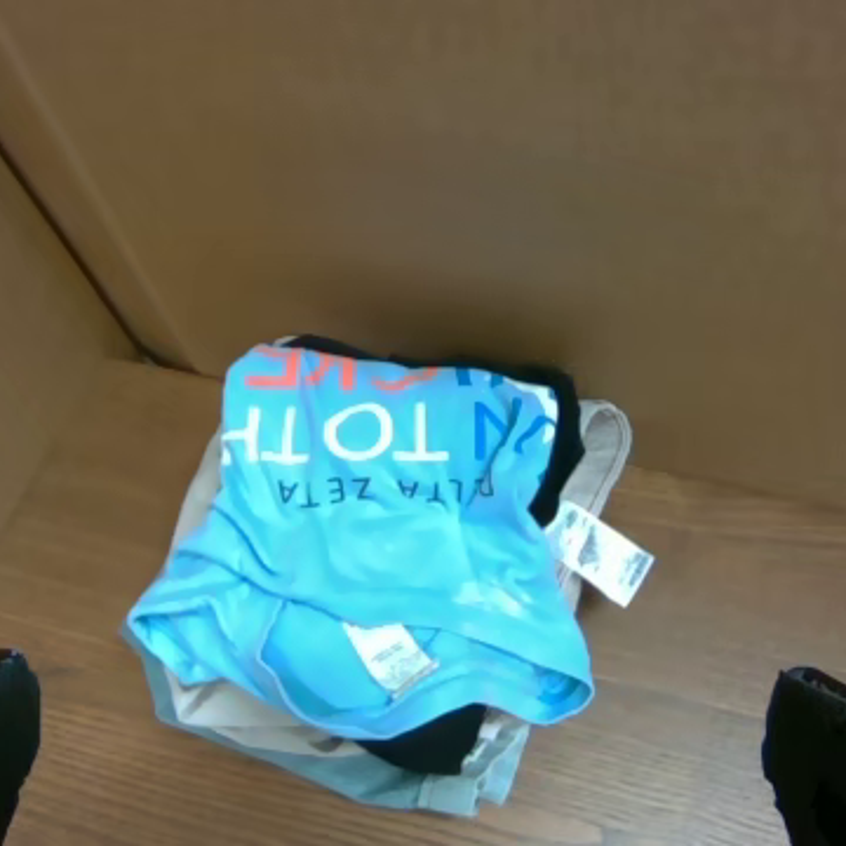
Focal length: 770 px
* **the light blue short-sleeved cotton T-shirt at (x=360, y=565) approach depth from fingertips (cm):** 25.5
* **the light blue short-sleeved cotton T-shirt at (x=360, y=565) left-right relation to gripper:** left
